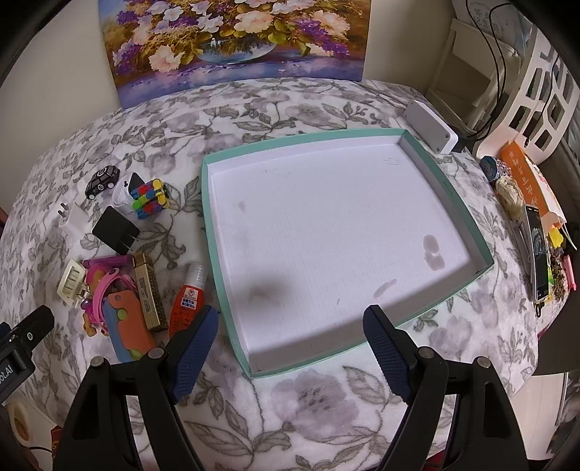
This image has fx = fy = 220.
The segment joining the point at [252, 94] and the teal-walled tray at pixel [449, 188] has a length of 36.4 centimetres.
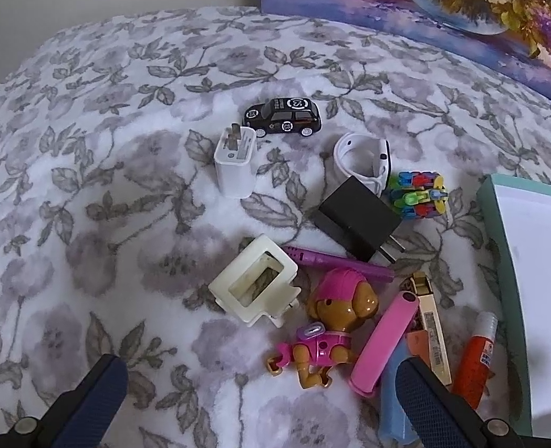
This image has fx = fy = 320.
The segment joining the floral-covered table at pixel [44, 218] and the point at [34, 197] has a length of 3.9 centimetres.
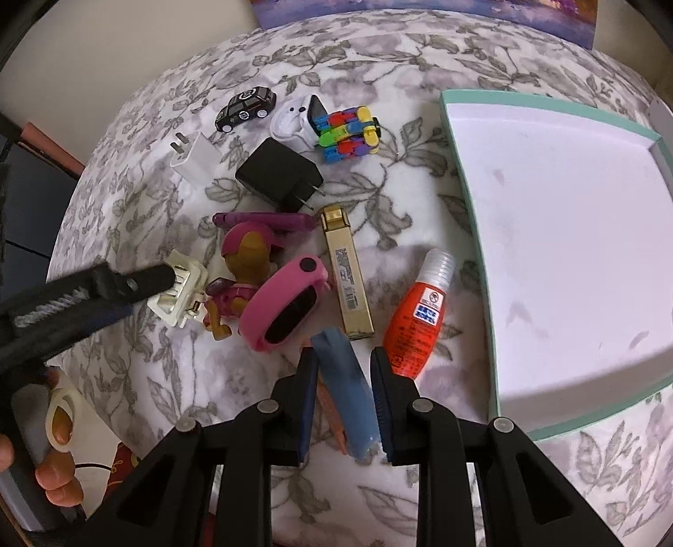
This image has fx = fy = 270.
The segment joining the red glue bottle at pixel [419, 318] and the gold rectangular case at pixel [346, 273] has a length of 4.6 centimetres.
